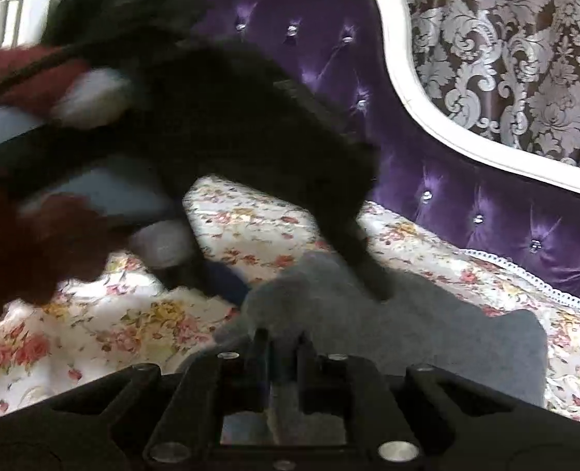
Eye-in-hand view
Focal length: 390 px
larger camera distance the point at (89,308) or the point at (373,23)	the point at (373,23)
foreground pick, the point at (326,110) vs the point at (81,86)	the point at (81,86)
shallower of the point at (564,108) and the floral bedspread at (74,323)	the floral bedspread at (74,323)
